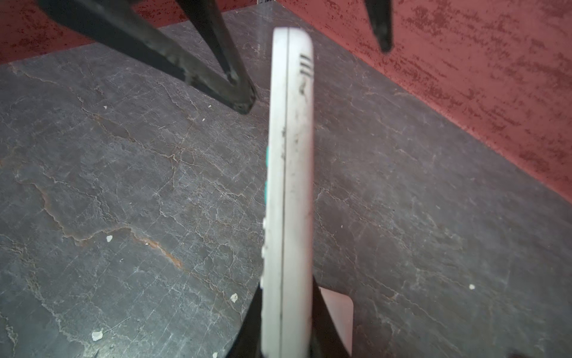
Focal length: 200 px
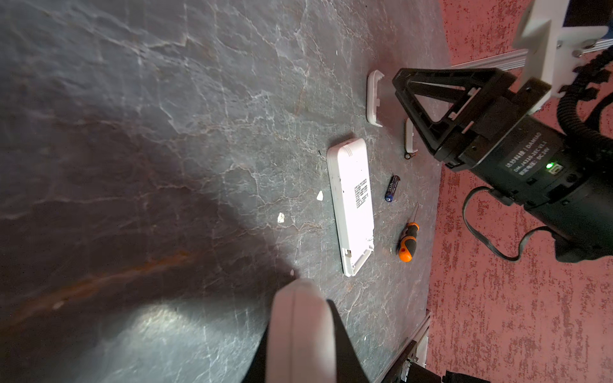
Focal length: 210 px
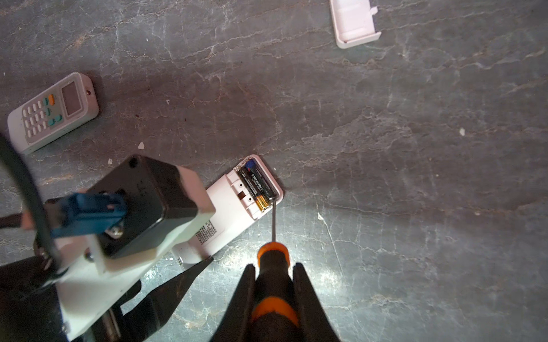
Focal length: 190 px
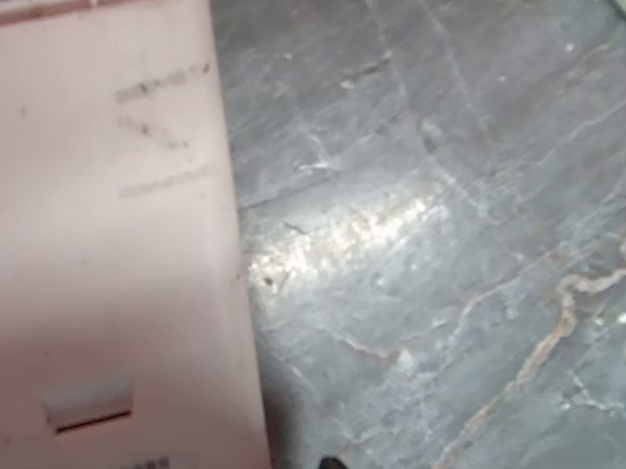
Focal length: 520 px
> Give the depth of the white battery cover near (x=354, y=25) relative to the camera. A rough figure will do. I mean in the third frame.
0.18 metres
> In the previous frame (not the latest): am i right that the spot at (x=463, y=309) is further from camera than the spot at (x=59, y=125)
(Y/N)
N
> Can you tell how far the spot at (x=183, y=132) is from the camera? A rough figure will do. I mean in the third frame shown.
0.22 metres
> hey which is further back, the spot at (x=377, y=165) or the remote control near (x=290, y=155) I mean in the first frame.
The spot at (x=377, y=165)
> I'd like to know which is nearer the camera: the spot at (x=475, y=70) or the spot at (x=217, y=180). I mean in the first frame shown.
The spot at (x=217, y=180)
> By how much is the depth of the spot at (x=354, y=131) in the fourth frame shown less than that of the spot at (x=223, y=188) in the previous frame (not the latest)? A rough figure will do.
0.09 metres
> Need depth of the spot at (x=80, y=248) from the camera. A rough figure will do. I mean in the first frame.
0.20 metres
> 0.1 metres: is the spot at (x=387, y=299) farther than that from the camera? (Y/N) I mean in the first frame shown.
Y
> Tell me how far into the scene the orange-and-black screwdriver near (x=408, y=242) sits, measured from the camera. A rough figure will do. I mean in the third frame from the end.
0.37 metres
